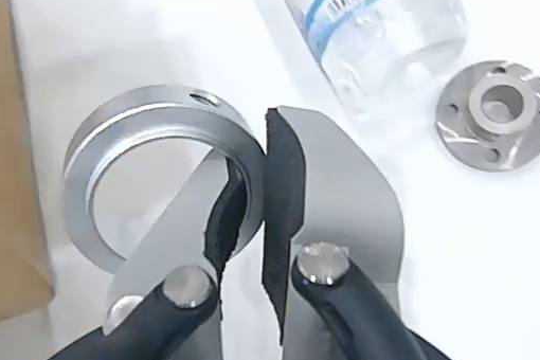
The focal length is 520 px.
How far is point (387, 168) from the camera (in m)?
0.267
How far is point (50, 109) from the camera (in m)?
0.331
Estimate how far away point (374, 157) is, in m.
0.269
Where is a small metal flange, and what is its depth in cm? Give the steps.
Location: (498, 107)
Opposite edges: (496, 60), (496, 172)
Apparent span = 172 − 60 = 112 px
Actual span ≈ 5.4 cm
Distance from the camera = focal length × actual span ÷ apparent span = 520 × 5.4 ÷ 112 = 25.1 cm
